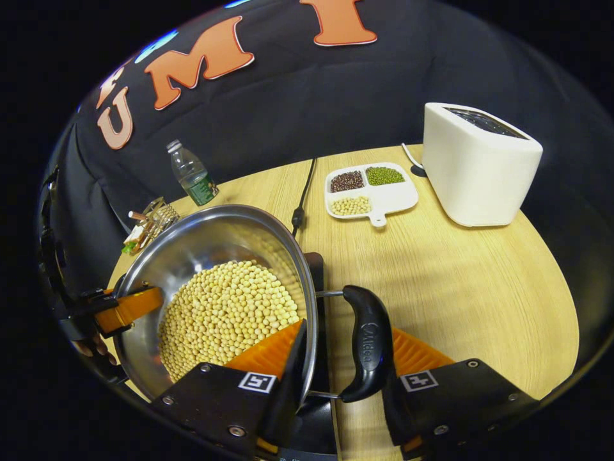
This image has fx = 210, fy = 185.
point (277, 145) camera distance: 556mm
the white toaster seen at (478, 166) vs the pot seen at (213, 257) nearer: the white toaster
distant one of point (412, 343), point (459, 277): point (459, 277)
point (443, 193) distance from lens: 252mm
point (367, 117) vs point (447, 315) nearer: point (447, 315)
